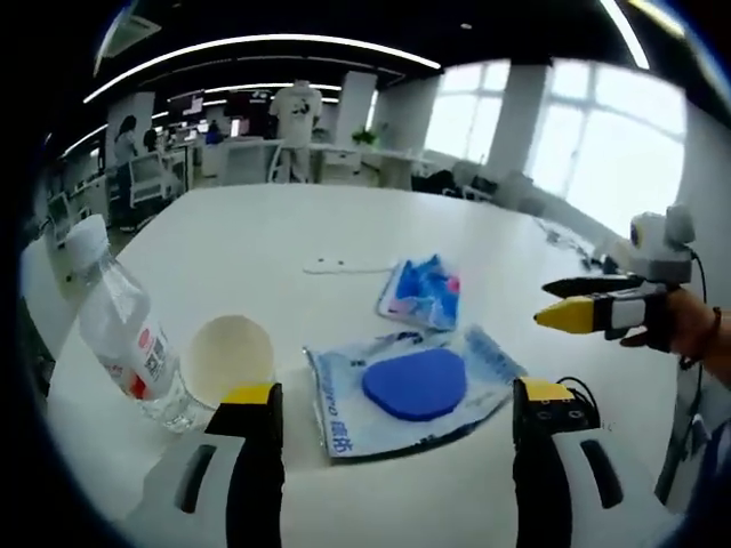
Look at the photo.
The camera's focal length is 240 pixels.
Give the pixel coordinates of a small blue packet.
(423, 289)
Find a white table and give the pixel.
(229, 246)
